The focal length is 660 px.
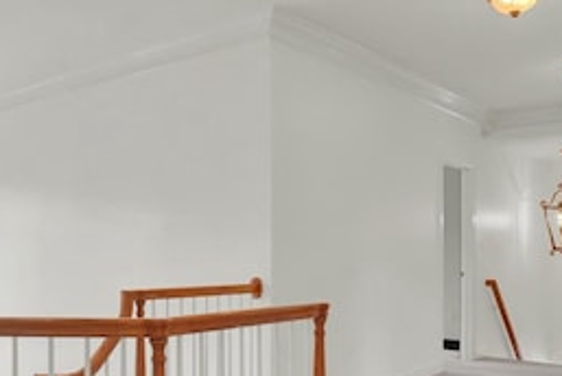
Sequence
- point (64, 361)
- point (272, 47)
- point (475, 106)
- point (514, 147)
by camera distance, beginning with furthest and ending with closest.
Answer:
point (514, 147) > point (475, 106) > point (64, 361) > point (272, 47)

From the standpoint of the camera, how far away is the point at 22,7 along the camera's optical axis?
13.2 feet

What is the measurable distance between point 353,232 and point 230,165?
126 cm

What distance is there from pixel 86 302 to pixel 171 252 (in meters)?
1.13

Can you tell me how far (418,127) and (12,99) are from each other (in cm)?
381

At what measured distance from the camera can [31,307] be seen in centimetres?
588

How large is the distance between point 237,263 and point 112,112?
1.75 m

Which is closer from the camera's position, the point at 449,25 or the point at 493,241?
the point at 449,25

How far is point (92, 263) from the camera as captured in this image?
5.39 metres

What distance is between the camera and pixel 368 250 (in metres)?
5.55

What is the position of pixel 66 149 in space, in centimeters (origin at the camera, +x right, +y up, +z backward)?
(-191, 35, -561)

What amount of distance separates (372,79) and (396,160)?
767 millimetres

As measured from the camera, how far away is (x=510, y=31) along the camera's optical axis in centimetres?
516

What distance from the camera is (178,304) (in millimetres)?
4289

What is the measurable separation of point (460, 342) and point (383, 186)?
276 cm

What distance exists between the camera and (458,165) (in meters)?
7.26

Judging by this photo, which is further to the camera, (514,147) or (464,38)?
(514,147)

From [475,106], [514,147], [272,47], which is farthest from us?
[514,147]

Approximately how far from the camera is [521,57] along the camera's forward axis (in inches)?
231

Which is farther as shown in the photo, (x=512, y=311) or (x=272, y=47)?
(x=512, y=311)

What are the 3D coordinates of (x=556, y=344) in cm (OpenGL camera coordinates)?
(330, -199, -903)

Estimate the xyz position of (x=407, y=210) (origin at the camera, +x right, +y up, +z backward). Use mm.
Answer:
(1052, -225, -6213)

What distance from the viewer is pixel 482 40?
531 cm
